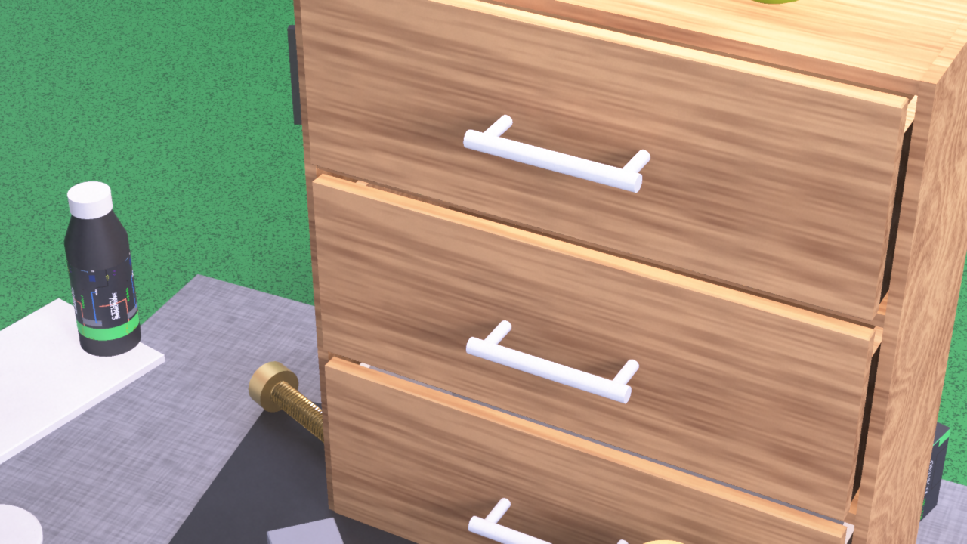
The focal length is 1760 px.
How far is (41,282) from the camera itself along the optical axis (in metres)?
2.808

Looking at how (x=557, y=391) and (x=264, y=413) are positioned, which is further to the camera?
(x=264, y=413)

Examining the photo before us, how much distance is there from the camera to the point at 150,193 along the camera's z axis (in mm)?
3038

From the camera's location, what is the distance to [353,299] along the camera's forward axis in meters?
1.202

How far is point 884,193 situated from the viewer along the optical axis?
960mm

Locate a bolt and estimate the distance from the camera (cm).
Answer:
(285, 396), 142.0 cm

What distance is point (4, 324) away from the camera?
271.2 cm

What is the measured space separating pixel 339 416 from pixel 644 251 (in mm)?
311

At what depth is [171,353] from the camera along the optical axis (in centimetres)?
151.7

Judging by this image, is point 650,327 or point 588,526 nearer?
point 650,327

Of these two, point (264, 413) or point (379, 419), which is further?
point (264, 413)

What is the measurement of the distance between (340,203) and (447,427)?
0.579 ft

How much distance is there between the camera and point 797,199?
0.989 metres

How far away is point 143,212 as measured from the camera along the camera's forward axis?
2986 mm

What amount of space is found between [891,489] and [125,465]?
604mm

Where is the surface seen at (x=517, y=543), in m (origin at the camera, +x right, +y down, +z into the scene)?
(0.023, 0.183, 1.190)

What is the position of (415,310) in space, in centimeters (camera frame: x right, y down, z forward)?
(-4.6, 2.6, 117.8)

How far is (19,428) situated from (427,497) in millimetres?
291
